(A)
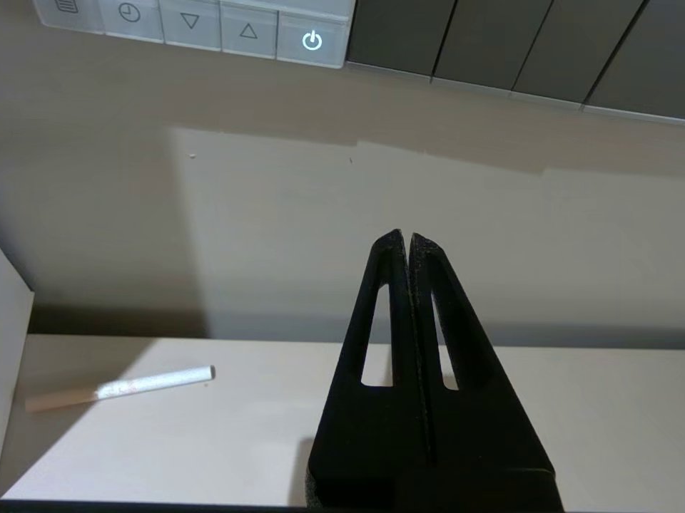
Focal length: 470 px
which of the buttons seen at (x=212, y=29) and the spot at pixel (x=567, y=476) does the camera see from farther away the spot at pixel (x=567, y=476)
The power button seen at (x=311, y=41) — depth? approx. 144 millimeters
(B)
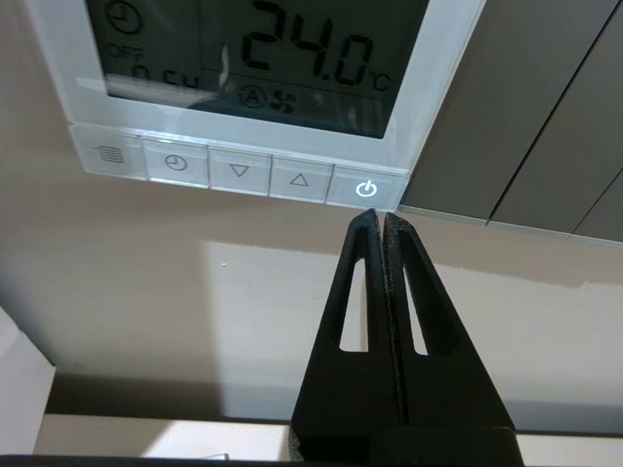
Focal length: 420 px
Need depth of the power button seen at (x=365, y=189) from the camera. approx. 120 millimeters
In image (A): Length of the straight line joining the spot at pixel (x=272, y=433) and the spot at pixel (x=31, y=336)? approx. 141 millimeters
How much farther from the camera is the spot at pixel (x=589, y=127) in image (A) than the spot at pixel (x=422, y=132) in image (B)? 91 millimeters
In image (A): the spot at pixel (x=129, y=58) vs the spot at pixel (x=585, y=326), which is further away the spot at pixel (x=585, y=326)
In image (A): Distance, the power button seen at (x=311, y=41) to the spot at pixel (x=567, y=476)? approx. 263 millimeters
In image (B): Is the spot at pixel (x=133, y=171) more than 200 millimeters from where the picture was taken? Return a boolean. false
